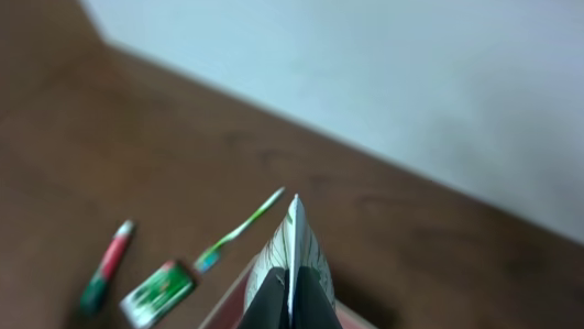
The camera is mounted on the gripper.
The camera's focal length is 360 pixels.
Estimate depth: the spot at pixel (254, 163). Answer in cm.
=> 68.3
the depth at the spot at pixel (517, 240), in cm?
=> 54.9
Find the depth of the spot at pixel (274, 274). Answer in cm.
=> 8.5
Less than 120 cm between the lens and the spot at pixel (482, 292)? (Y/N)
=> Y
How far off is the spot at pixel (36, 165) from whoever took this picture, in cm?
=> 73.2
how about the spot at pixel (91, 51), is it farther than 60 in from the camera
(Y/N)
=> N
